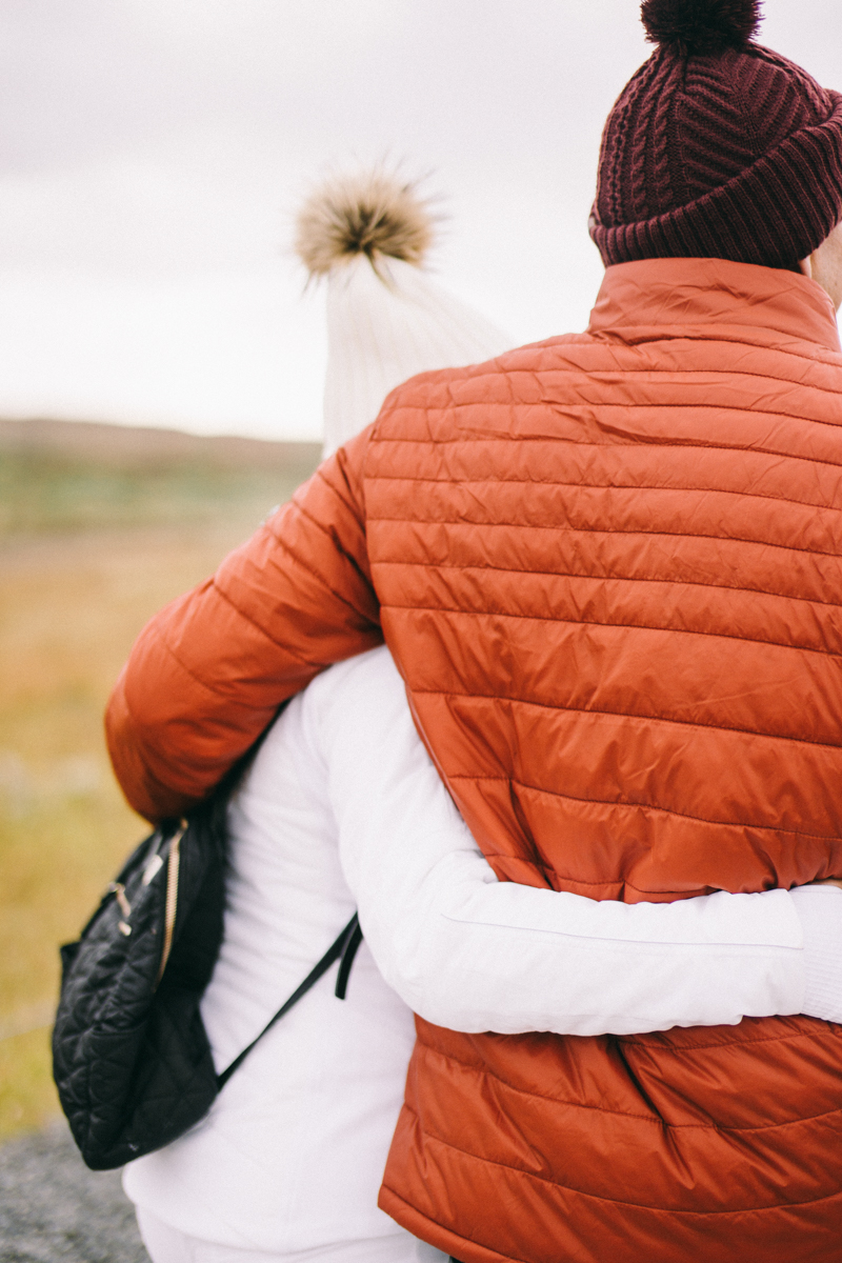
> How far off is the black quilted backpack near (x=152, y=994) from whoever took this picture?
67.4 cm or so.
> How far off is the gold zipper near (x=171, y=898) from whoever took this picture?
68.3 cm or so.
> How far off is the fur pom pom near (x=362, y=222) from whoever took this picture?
86.1 cm or so.
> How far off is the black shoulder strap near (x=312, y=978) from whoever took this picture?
67.6 cm or so.
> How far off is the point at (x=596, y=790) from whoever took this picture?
54.9 cm or so.
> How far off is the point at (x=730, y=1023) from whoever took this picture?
53.0 cm or so.
